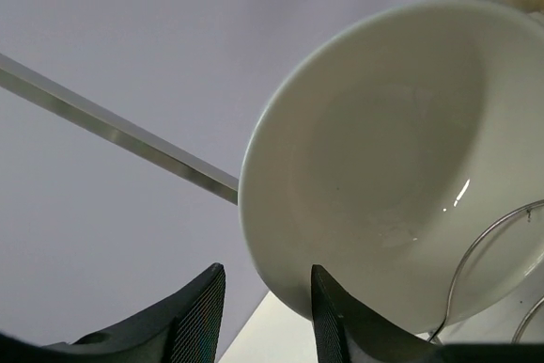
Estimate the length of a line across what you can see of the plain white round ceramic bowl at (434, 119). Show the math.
Actual span ≈ 11.8 cm
Edge pixels: (271, 289), (541, 27)
Span in pixels = √((541 - 271)² + (289 - 27)²) = 376 px
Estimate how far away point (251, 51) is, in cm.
32.3
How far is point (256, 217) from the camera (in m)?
0.13
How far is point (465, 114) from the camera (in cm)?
13.8
